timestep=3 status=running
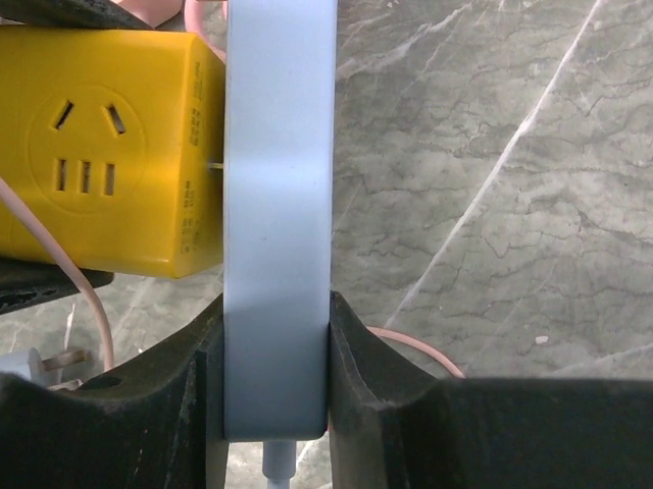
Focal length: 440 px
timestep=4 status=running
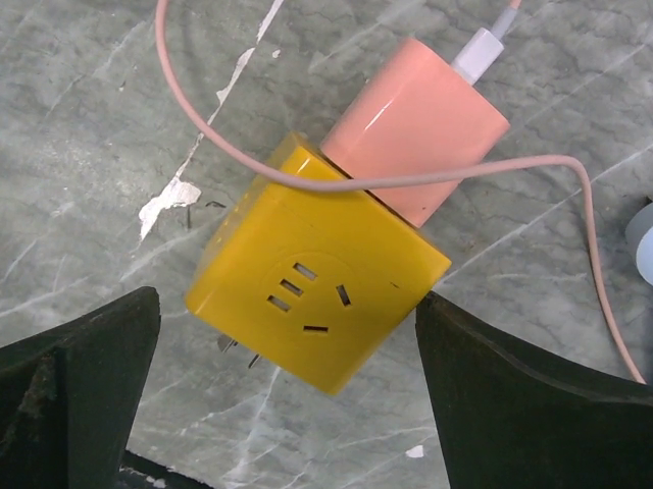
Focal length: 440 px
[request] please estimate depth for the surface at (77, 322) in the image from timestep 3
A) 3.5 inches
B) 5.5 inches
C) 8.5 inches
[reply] C) 8.5 inches
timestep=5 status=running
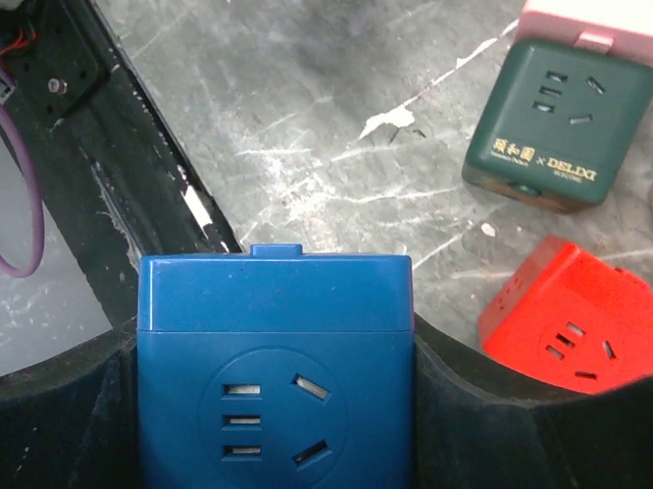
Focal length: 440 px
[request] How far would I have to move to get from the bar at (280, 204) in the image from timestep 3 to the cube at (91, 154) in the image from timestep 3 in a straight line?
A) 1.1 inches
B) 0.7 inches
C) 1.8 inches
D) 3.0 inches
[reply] C) 1.8 inches
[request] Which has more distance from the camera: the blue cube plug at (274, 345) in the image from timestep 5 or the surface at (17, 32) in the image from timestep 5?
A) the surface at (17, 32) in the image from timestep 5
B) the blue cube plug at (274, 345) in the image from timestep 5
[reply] A) the surface at (17, 32) in the image from timestep 5
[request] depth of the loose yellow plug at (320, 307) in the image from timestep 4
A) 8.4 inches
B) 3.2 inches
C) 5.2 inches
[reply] C) 5.2 inches
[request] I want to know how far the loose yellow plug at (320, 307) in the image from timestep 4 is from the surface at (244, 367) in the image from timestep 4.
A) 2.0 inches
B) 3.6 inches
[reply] B) 3.6 inches
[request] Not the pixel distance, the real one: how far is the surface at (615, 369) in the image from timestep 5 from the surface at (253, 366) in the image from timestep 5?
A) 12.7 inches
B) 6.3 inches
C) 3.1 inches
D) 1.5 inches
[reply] B) 6.3 inches
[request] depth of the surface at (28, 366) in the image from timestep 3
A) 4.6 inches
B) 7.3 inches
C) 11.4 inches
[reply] B) 7.3 inches
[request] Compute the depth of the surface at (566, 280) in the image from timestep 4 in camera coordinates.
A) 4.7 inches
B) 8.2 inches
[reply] B) 8.2 inches
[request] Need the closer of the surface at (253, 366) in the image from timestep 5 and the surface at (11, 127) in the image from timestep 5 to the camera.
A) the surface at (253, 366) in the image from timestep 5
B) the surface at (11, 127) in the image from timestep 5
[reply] A) the surface at (253, 366) in the image from timestep 5
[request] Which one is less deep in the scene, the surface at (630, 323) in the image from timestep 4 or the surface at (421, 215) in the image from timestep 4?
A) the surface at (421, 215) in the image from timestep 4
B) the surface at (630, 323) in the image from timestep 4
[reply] A) the surface at (421, 215) in the image from timestep 4
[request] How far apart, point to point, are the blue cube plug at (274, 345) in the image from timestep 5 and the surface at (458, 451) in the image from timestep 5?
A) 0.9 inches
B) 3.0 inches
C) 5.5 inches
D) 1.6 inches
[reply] D) 1.6 inches
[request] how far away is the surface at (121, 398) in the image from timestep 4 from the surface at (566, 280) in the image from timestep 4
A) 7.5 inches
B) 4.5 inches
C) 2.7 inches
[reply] A) 7.5 inches
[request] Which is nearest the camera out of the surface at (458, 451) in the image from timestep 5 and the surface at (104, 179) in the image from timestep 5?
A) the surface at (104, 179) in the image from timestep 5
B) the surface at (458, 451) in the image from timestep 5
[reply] B) the surface at (458, 451) in the image from timestep 5
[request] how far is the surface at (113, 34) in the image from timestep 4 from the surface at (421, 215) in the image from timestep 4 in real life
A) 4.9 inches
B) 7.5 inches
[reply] A) 4.9 inches
